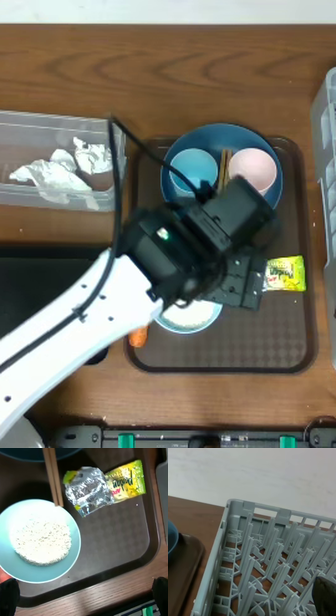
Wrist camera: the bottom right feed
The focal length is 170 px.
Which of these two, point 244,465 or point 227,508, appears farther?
point 244,465

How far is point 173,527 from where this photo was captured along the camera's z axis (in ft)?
1.051

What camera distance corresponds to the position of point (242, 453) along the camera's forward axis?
1.696ft

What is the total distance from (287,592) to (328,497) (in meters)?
0.414

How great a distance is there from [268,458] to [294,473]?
9.9cm

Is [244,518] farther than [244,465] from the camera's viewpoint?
No

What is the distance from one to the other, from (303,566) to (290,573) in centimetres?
5.8

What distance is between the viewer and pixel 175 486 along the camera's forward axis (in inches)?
21.91

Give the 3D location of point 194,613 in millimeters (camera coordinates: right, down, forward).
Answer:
(-50, 71, 138)

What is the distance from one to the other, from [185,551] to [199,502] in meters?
0.292

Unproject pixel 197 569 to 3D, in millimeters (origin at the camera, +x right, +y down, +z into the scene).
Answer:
(-106, 73, 313)

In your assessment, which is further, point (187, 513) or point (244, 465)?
point (244, 465)

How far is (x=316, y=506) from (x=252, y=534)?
0.300 m

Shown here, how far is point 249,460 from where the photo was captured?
52.7 cm

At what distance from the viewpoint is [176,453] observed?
19.89 inches

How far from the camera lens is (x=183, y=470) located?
53.1 cm

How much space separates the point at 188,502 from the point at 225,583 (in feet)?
1.248

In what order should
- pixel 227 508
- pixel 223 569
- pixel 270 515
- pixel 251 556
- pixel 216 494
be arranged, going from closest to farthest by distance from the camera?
pixel 223 569, pixel 227 508, pixel 251 556, pixel 216 494, pixel 270 515

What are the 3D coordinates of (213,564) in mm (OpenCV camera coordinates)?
(-47, 39, 198)

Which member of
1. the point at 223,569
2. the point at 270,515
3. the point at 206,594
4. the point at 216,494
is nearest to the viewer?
the point at 206,594

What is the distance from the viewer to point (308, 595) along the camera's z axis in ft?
0.931

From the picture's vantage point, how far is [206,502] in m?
0.593

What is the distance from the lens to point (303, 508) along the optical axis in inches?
24.14
